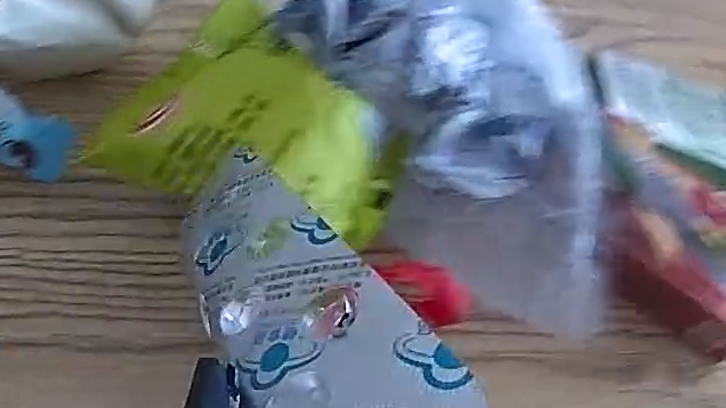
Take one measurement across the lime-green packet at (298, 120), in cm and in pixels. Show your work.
Actual size ≈ 7.6 cm
Endpoints: (155, 77), (402, 152)
Size in pixels = √((402 - 155)² + (152 - 77)²) = 258 px
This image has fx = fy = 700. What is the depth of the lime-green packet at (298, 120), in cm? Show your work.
Distance from the camera = focal length × actual size / size in pixels = 700 × 7.6 / 258 = 20.6 cm
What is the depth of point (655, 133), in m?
0.256
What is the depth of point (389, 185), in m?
0.212
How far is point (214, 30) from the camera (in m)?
0.207
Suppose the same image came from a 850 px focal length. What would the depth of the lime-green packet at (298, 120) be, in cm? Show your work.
Distance from the camera = focal length × actual size / size in pixels = 850 × 7.6 / 258 = 25.0 cm
